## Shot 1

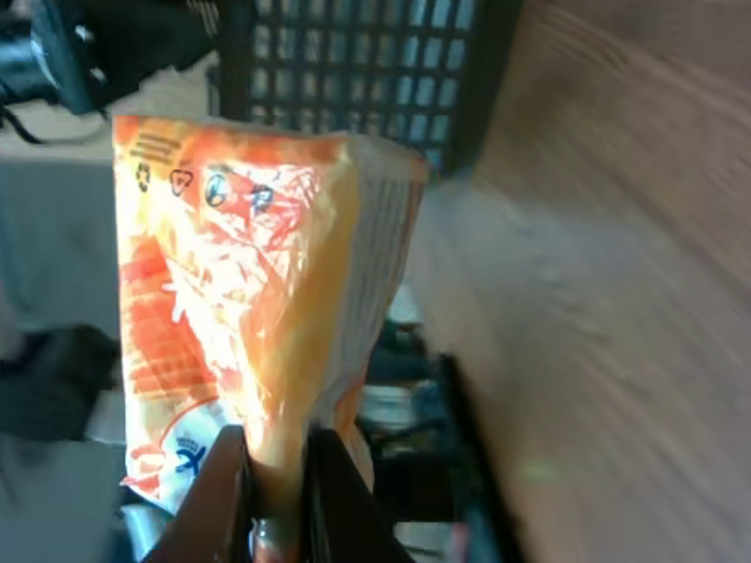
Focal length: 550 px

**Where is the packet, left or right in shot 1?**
left

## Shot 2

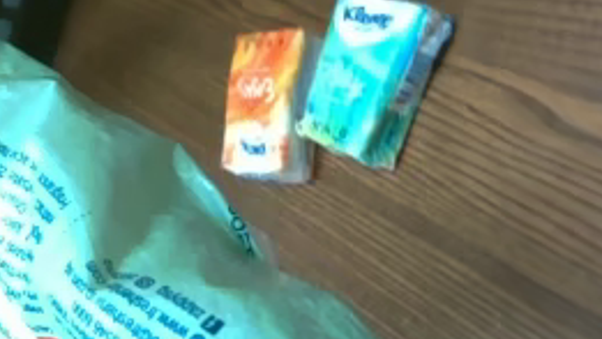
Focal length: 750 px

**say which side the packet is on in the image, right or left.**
left

